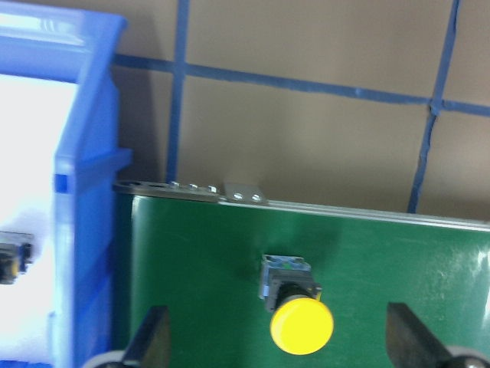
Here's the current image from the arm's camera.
> How far the fingers are from the blue bin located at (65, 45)? (in centimetres) Round it. Digits only.
22
> What two moves in the plane at right angles to the fingers would put the TCP in line with the yellow button located at (302, 323)? (in centimetres) Round it.
right 2, down 4
> How much farther forward along the approach axis is the yellow button located at (302, 323) than the fingertips? (in centimetres) Round it. Digits only.
7
